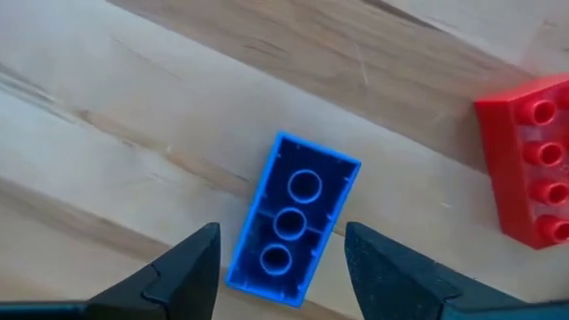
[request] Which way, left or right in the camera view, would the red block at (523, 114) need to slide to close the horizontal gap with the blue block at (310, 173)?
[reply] left
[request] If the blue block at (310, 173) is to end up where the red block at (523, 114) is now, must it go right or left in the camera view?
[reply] right
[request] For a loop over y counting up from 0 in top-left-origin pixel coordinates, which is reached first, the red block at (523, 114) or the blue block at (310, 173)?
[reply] the red block
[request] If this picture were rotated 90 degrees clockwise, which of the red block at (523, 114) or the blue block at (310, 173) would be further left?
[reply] the blue block
